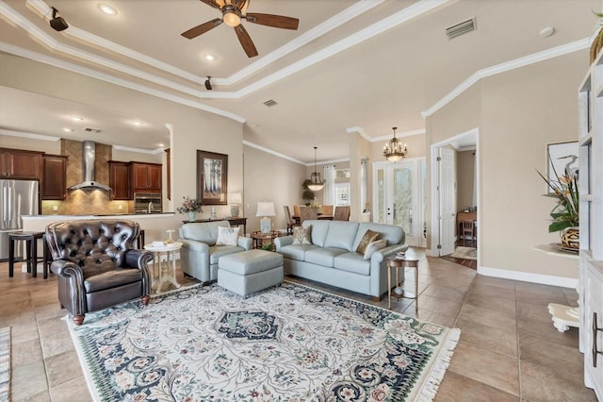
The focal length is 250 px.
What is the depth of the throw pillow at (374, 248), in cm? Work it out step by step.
Edge pixels: (363, 258), (387, 241)
Actual size ≈ 38.5 cm
Apparent size = √((387 − 363)² + (258 − 241)²) = 29 px
Depth = focal length × actual size ÷ apparent size = 250 × 38.5 ÷ 29 = 331.9 cm
